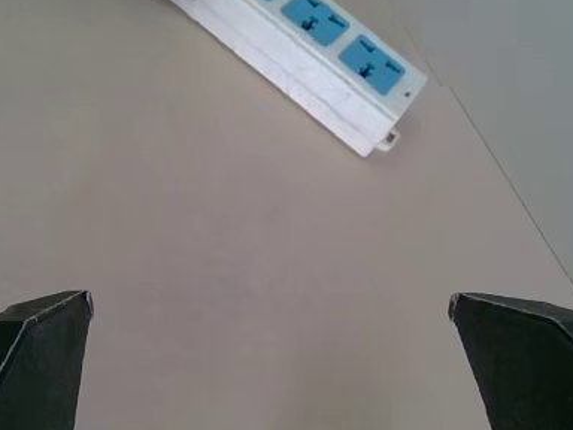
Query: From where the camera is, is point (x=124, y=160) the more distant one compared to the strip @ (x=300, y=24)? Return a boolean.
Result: False
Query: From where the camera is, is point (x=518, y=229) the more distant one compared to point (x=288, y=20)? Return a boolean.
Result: True
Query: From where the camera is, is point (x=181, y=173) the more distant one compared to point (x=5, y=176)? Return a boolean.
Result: True
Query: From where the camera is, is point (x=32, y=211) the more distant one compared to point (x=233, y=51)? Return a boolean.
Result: False
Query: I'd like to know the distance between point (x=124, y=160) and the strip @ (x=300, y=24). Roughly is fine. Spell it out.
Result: Thirteen centimetres
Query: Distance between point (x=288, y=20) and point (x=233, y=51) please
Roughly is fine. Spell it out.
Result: Four centimetres
